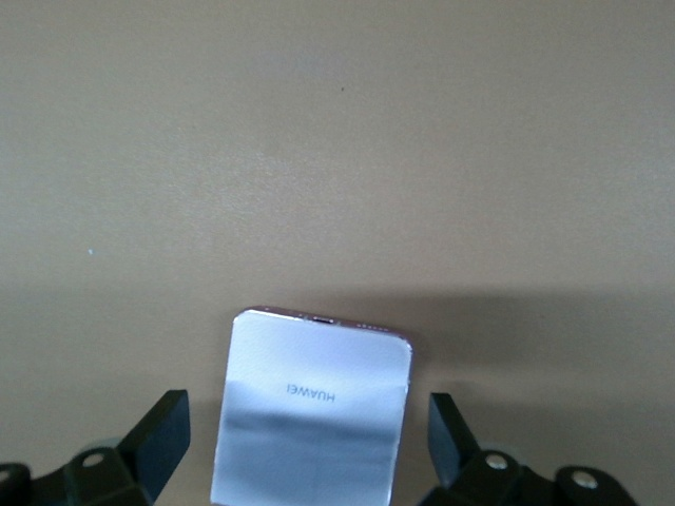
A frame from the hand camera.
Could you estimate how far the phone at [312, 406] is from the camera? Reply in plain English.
The distance from the camera to the phone at [312, 406] is 16.4 cm.
